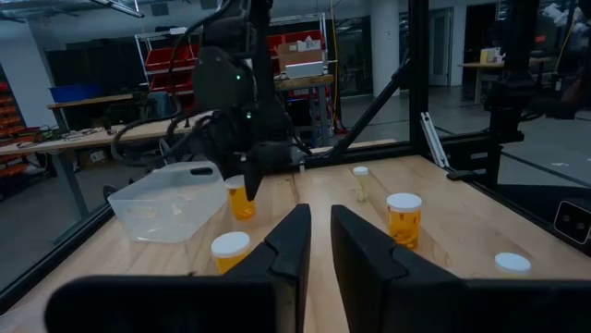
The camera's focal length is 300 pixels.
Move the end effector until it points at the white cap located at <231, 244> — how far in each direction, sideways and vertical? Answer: Left 88 mm and down 145 mm
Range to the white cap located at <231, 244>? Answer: 347 mm
